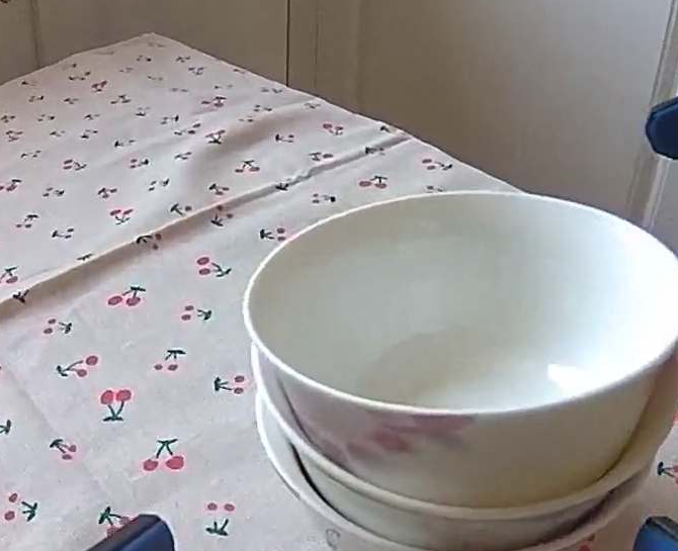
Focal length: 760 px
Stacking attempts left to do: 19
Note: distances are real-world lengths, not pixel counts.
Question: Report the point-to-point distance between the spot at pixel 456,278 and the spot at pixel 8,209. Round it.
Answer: Approx. 11 inches

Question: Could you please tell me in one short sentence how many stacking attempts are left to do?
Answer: There are 19 stacking attempts left to do.

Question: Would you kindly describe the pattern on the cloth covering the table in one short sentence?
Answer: The cloth has small red or pink cherries with green stems and leaves on a pale background.

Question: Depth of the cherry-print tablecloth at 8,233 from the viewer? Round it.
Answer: Approx. 15 inches

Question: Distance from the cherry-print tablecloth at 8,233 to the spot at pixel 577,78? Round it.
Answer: Approx. 24 inches

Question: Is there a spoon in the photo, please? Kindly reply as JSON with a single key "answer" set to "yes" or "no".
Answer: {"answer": "no"}

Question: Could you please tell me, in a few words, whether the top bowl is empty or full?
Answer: It is empty.

